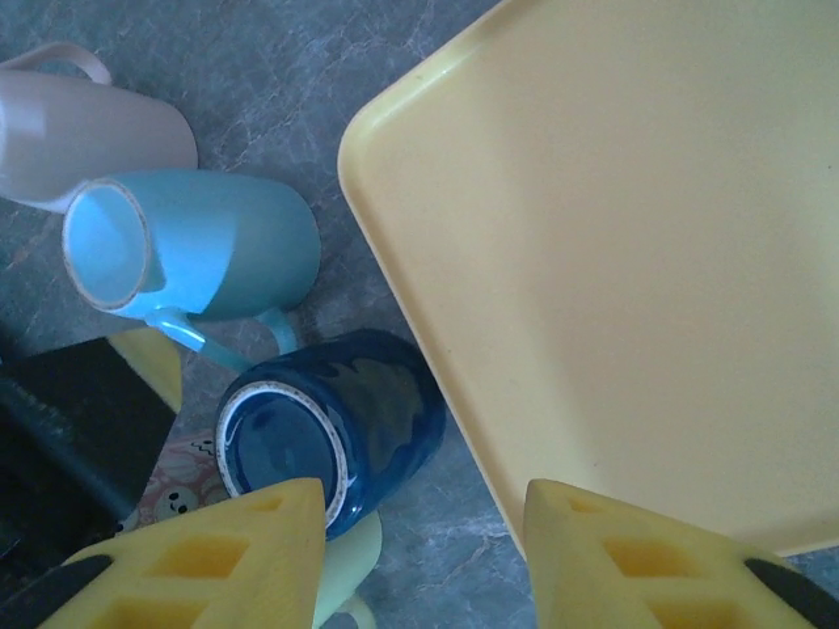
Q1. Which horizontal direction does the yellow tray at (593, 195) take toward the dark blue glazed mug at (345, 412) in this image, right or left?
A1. left

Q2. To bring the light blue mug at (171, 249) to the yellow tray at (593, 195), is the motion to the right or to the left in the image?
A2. right

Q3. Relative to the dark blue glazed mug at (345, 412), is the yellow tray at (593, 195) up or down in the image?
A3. up

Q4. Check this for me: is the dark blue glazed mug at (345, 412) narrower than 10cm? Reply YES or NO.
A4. YES.

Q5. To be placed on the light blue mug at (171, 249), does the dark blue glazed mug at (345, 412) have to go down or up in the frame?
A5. up

